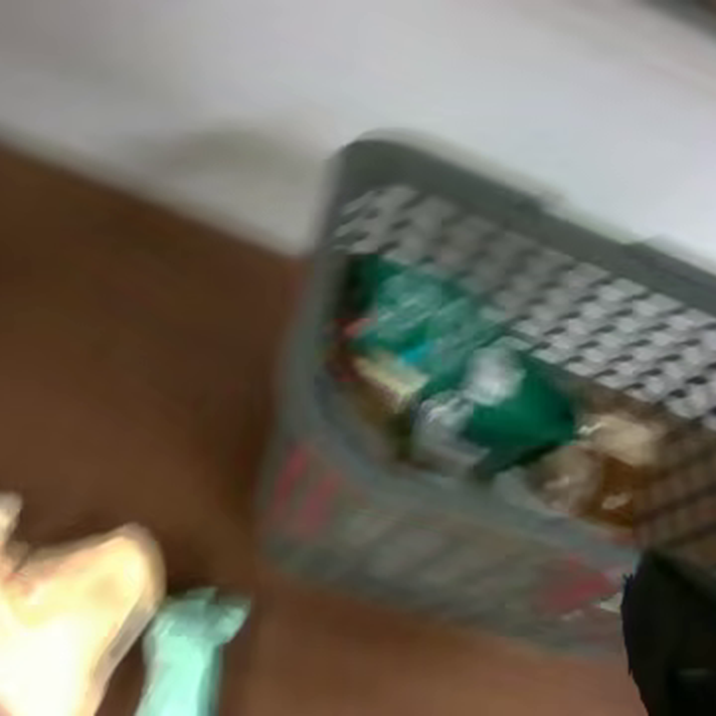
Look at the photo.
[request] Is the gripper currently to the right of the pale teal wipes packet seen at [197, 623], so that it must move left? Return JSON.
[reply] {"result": true}
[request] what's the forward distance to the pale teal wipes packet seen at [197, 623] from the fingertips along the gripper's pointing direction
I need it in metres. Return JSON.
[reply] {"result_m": 0.270}
